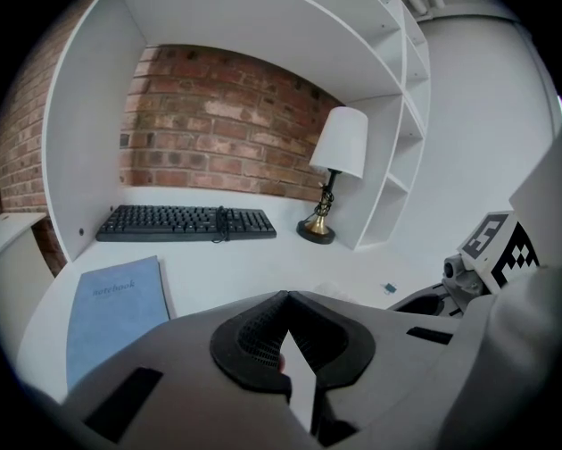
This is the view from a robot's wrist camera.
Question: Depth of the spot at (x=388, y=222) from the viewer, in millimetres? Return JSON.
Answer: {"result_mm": 506}

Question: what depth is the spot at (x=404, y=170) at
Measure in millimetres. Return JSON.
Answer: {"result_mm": 429}

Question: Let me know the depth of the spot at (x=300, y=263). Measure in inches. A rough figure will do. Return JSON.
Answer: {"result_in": 11}

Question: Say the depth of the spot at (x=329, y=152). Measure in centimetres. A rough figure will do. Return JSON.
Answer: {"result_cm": 29}

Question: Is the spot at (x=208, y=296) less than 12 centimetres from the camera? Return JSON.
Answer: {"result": false}

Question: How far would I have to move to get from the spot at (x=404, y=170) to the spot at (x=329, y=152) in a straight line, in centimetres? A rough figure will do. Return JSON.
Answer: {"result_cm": 44}

